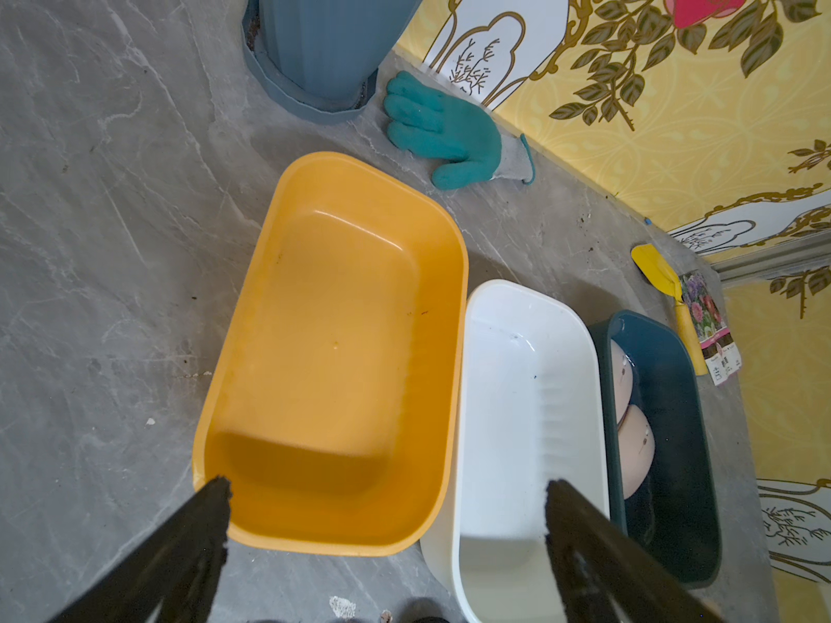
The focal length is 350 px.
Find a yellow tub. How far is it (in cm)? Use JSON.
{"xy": [325, 429], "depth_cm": 27.1}
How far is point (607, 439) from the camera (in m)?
0.329
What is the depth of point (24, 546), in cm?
18.9
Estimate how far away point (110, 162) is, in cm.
25.2
